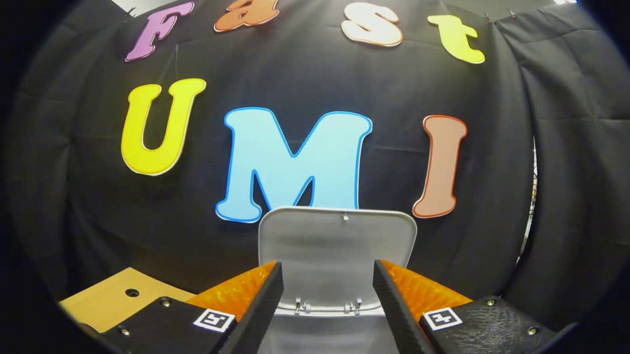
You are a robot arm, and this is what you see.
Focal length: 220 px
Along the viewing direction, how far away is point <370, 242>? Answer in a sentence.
The distance between the lens and point <370, 242> is 24.2 centimeters.

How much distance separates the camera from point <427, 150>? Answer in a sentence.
Relative to the camera, point <427, 150> sits at a depth of 47.4 centimeters.

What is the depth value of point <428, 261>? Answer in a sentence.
From the lens, point <428, 261> is about 52.9 centimeters away.

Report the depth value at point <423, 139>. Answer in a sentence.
The distance between the lens and point <423, 139> is 47.1 centimeters.

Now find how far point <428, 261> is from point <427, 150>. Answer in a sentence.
Point <428, 261> lies at a distance from point <427, 150> of about 36.7 centimeters.

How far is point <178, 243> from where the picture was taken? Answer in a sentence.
Along the camera's viewing axis, point <178, 243> is 49.6 centimeters out.

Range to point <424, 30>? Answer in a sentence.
The camera depth at point <424, 30> is 46.3 centimeters.

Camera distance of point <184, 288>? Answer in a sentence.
The depth of point <184, 288> is 52.6 centimeters.

